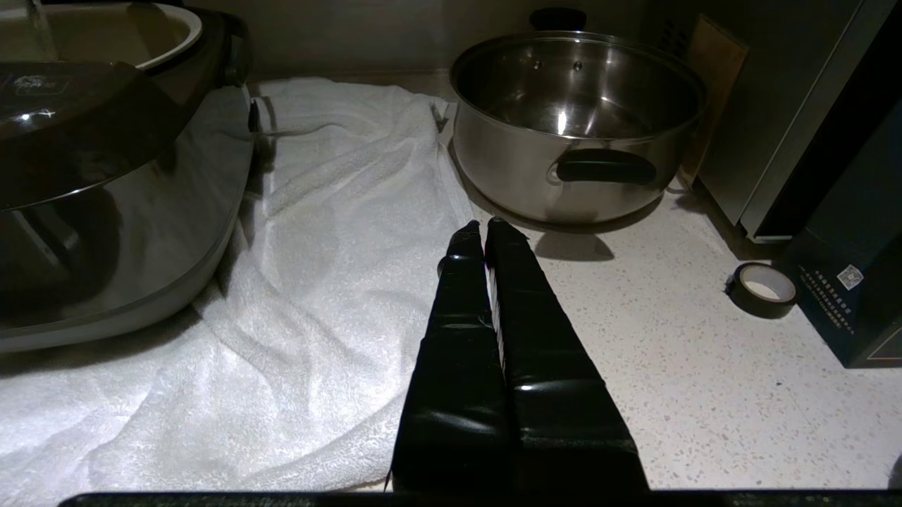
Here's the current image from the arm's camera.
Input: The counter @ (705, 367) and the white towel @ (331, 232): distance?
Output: Roughly 0.344 metres in a straight line.
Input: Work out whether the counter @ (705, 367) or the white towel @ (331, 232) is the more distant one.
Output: It's the white towel.
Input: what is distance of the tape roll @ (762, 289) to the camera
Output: That's 0.396 metres.
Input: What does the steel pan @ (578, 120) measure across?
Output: Somewhere near 0.219 metres.
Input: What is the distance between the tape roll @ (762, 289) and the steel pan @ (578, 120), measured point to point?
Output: My estimate is 0.270 metres.
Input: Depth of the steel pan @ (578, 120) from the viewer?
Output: About 0.541 metres from the camera.
